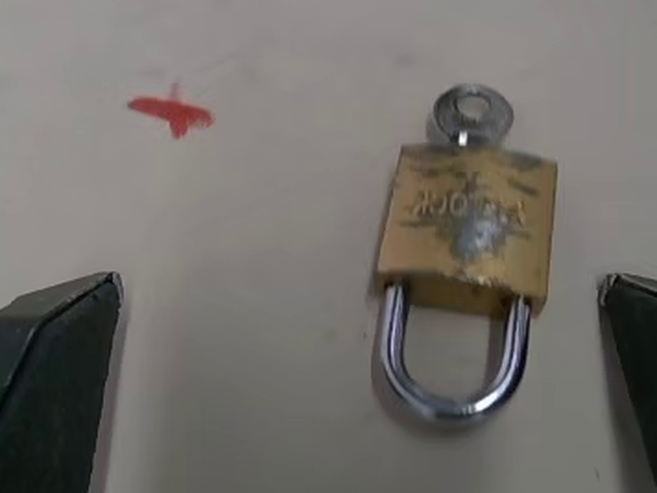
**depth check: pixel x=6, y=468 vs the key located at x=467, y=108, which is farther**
The key located at x=467, y=108.

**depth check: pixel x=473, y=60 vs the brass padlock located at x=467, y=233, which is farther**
Pixel x=473, y=60.

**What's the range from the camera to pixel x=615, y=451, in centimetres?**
Approximately 9.4 centimetres.

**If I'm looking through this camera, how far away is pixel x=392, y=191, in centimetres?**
Approximately 11.1 centimetres.

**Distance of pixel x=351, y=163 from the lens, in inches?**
Approximately 4.5 inches.

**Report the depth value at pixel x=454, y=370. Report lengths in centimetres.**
Approximately 9.9 centimetres.

